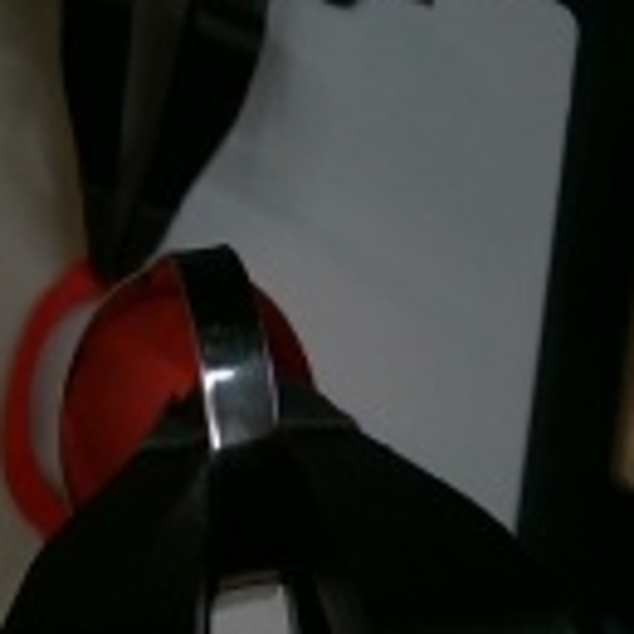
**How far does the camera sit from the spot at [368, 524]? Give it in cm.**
9.0 cm.

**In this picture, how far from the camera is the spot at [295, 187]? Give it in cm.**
28.5 cm.

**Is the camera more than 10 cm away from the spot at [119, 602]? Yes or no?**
No.

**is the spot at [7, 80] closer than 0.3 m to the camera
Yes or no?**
Yes.

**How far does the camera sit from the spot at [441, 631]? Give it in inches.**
2.9 in.

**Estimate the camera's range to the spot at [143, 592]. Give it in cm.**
7.7 cm.

